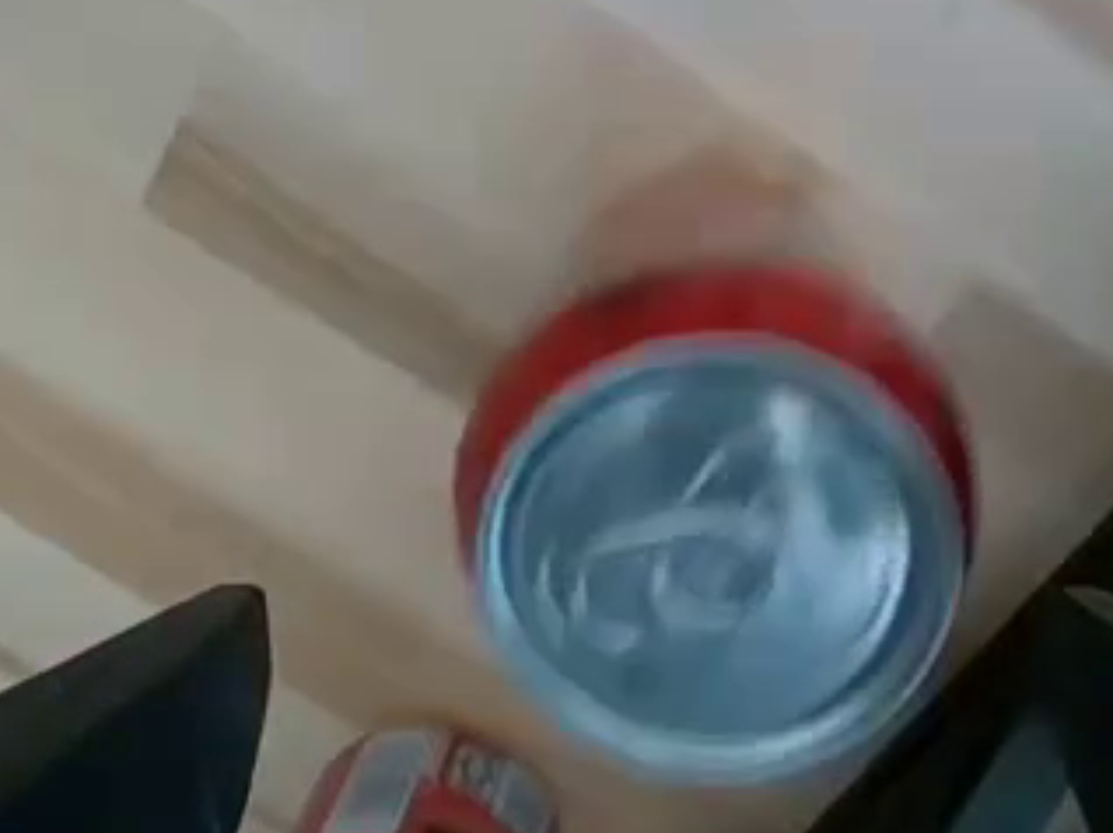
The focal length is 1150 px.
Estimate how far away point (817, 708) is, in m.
0.13
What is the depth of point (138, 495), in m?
0.28
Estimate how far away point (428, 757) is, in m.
0.27
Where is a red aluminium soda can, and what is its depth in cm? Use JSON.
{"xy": [722, 537], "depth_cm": 12.4}
